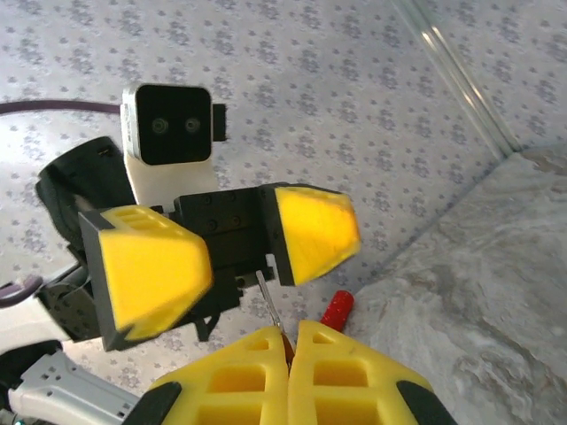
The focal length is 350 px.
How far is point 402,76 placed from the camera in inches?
28.87

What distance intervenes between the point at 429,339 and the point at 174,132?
1.432 feet

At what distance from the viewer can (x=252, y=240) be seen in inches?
8.25

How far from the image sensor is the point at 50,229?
2.120ft

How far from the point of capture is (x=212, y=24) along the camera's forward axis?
670 millimetres

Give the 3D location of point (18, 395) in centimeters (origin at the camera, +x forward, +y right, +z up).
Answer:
(37.3, -29.0, -19.9)

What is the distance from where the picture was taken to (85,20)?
2.074ft

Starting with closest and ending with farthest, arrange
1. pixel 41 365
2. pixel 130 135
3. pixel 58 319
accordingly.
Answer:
pixel 130 135 → pixel 58 319 → pixel 41 365

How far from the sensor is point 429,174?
763 millimetres

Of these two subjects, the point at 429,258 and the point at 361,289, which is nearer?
the point at 429,258

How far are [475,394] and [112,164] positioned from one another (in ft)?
1.347

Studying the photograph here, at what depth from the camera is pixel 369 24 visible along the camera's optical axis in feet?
2.339

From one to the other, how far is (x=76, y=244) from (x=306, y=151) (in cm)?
52.6

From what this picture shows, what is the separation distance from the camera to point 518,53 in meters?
0.608

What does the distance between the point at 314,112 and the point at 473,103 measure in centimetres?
35.3

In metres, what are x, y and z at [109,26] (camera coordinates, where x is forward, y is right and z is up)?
(0.640, -0.328, 0.350)

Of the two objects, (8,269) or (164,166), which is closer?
(164,166)

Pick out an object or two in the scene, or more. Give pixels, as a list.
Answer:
- key [268,302]
